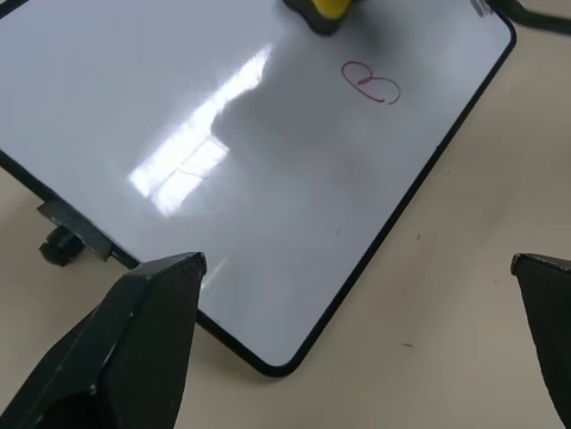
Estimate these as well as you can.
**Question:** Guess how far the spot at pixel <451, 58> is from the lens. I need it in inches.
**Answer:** about 10.9 in

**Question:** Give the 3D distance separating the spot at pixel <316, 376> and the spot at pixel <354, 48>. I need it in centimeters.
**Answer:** about 16.7 cm

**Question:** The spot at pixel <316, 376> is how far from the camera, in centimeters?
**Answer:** about 20.1 cm

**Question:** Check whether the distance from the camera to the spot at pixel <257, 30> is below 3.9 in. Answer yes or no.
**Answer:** no

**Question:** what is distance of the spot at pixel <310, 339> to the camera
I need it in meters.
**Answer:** about 0.191 m

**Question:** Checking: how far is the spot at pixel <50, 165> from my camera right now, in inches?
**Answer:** about 6.8 in

